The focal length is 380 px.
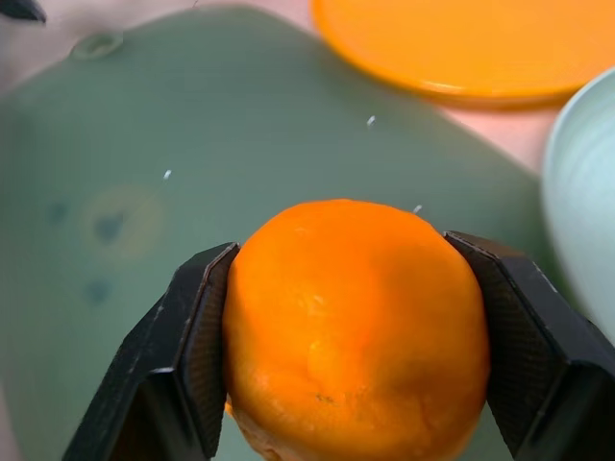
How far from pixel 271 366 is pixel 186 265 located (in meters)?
0.029

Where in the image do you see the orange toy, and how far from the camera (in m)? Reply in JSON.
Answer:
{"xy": [356, 327], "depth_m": 0.066}

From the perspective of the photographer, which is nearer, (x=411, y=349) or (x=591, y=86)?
(x=411, y=349)

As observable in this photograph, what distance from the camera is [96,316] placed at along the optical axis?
145 millimetres

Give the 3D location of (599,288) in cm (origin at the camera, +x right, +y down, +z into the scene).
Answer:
(9.3, 1.9, 11.8)

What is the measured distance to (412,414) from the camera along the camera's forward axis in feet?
0.207

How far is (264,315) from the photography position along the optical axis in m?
0.070

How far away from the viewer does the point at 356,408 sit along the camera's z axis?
62 millimetres

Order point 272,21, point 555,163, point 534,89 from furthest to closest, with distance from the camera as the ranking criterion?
1. point 272,21
2. point 534,89
3. point 555,163

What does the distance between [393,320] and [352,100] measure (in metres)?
0.154

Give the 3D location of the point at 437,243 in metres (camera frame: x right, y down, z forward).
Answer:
(0.028, 0.003, 0.078)

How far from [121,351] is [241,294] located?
0.023 metres

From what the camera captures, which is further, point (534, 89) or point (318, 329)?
point (534, 89)

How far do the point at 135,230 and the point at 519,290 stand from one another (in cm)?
15.0

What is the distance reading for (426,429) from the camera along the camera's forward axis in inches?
2.49

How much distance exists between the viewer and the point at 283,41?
0.234m

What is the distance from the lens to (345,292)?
0.068 m

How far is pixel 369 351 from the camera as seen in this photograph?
6.4 cm
